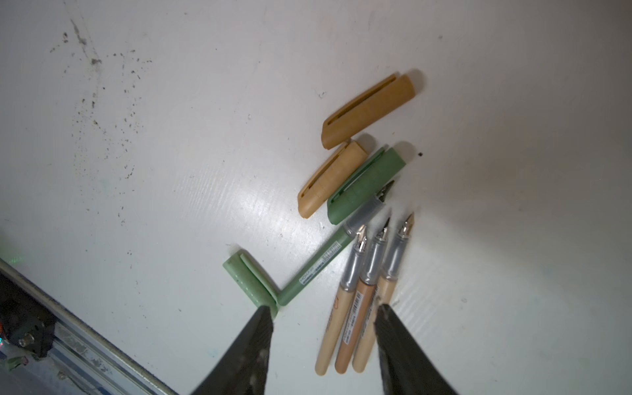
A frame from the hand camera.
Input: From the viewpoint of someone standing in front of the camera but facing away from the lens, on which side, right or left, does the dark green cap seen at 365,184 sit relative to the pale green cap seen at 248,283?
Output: right
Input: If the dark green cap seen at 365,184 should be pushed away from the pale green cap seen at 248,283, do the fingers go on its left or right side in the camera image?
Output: left
